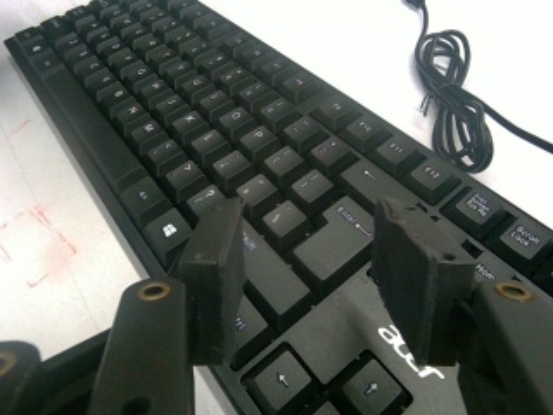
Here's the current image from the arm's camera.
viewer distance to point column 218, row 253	76 mm.
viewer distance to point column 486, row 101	214 mm.
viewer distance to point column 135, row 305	66 mm.
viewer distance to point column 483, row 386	66 mm.
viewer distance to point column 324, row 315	128 mm.
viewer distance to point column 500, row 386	62 mm.
